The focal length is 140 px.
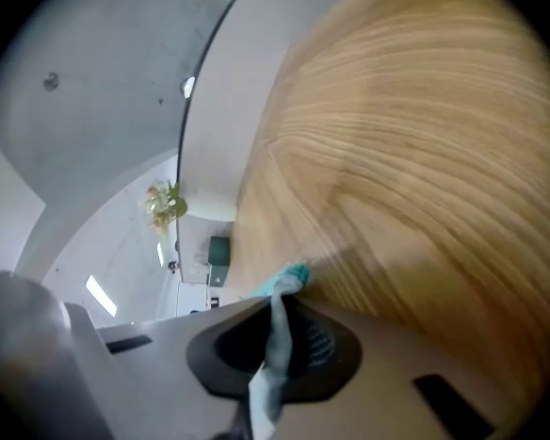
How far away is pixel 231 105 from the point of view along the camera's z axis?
1.208ft

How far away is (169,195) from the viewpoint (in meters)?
0.381

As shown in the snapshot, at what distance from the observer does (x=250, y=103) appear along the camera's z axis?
0.378 meters

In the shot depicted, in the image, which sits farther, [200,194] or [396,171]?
[200,194]

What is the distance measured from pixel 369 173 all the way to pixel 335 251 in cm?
5.5

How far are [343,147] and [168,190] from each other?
19.03 inches

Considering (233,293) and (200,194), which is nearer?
(233,293)

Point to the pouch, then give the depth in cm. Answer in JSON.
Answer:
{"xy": [276, 350], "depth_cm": 7.6}

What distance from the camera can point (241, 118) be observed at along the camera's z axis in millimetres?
399

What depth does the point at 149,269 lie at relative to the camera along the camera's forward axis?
3803 millimetres

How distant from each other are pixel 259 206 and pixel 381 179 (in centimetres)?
22.1

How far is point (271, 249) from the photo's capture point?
18.7cm

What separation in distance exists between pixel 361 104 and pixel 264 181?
0.674ft

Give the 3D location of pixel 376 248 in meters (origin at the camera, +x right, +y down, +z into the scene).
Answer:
(0.054, 0.015, 0.065)

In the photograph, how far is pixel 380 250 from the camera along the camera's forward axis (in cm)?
6.3

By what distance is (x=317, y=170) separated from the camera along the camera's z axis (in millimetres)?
121

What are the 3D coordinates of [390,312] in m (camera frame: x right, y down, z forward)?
(0.056, 0.045, 0.049)
